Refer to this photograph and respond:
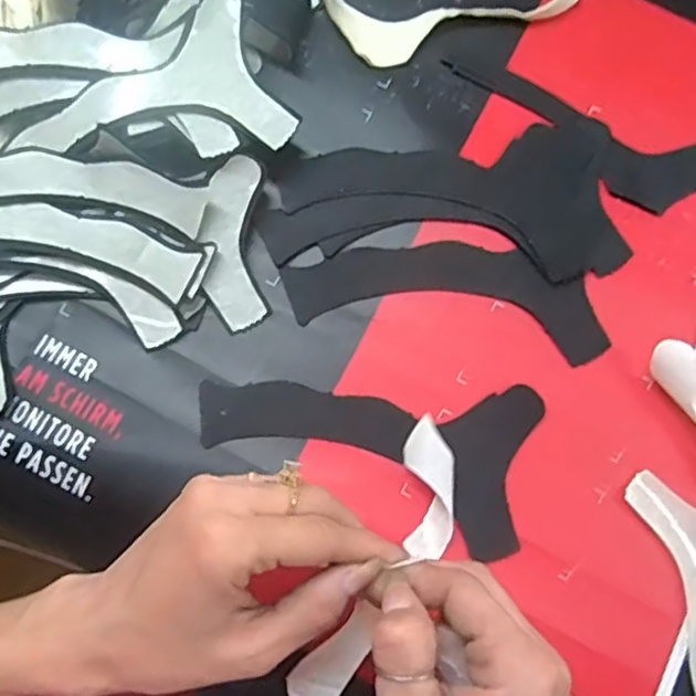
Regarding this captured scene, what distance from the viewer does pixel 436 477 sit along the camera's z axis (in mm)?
370

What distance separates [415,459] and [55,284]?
22.6 centimetres

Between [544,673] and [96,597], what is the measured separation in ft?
0.561

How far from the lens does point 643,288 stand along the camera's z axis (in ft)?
1.332

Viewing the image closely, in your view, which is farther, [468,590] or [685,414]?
[685,414]

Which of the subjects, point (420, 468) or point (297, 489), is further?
point (420, 468)

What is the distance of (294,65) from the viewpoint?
1.392 ft

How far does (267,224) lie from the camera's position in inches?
16.07

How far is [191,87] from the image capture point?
0.378 m

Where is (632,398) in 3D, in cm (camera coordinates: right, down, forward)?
(16.2, 2.9, 39.5)

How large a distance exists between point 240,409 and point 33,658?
0.159m

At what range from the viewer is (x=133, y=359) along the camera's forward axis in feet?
1.275

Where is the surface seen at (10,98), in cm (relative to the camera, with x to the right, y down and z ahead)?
(-18.5, -13.6, 37.8)

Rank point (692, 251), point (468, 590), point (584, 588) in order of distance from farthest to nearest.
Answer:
point (692, 251), point (584, 588), point (468, 590)

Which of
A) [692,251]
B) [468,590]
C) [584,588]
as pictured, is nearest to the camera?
[468,590]

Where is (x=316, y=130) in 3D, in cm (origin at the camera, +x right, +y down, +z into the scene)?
(-1.9, -13.2, 41.8)

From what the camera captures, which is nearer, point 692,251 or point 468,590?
point 468,590

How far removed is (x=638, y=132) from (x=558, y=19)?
0.290 feet

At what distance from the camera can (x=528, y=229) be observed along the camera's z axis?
405 mm

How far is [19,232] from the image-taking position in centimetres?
37.9

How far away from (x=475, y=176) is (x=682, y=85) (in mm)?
145

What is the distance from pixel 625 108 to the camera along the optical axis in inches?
16.76

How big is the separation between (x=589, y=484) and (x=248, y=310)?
214 mm
